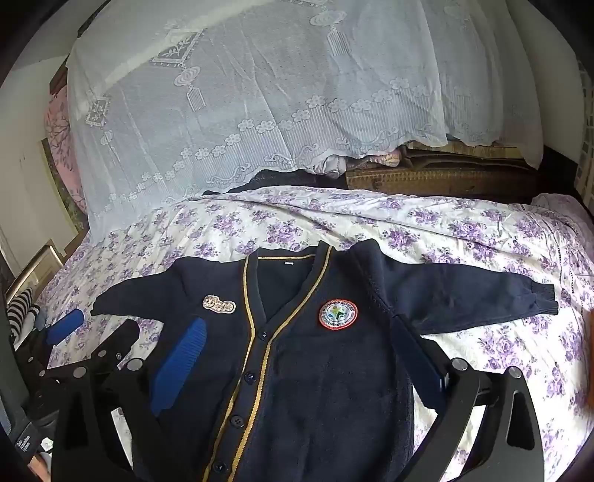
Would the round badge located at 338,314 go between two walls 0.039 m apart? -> nope
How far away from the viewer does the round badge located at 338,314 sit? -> The round badge located at 338,314 has a depth from the camera of 27.8 cm.
